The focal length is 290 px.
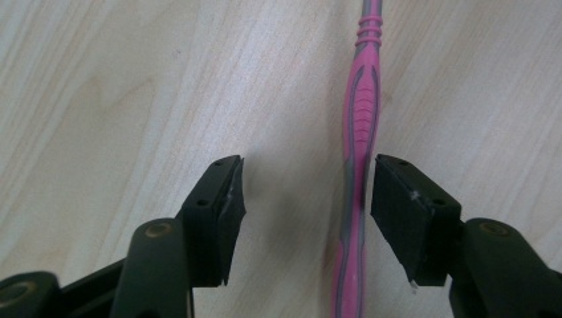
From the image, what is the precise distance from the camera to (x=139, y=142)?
0.391 ft

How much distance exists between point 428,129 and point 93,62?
0.460 feet

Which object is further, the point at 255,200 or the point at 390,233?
the point at 255,200

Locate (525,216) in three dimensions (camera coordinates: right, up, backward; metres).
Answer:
(0.101, -0.024, -0.118)

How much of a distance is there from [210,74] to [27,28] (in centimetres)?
7.7

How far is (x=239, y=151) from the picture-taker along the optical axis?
0.119m

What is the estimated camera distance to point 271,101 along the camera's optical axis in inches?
4.62

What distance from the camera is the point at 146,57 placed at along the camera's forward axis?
11.7 cm

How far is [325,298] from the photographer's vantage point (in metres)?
0.123

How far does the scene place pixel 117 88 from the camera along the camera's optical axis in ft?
0.386

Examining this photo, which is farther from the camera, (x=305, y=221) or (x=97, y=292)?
(x=305, y=221)

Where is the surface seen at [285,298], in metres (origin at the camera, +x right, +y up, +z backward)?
(0.002, -0.060, -0.123)

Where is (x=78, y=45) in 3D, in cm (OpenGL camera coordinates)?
(-8.3, 4.7, -11.7)

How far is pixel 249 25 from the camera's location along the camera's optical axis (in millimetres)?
116

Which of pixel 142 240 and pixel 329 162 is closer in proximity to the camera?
pixel 142 240

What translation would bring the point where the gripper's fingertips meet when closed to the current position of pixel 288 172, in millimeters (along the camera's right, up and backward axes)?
(-7, 2, -6)

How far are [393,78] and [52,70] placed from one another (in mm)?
140

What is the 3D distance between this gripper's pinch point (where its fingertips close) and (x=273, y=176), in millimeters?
14

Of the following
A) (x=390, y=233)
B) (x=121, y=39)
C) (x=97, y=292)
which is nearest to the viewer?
(x=97, y=292)

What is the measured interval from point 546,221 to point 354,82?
9.9 cm

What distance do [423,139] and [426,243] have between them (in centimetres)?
6.2

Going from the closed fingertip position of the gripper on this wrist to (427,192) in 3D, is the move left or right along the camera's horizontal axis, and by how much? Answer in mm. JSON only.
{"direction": "right", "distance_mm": 27}

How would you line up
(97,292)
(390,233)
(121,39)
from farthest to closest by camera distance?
1. (121,39)
2. (390,233)
3. (97,292)

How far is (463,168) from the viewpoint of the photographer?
11.8cm

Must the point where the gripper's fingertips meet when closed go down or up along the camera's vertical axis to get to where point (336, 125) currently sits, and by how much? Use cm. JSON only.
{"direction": "up", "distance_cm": 2.1}

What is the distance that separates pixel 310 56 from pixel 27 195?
0.436 feet

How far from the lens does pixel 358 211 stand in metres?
0.098
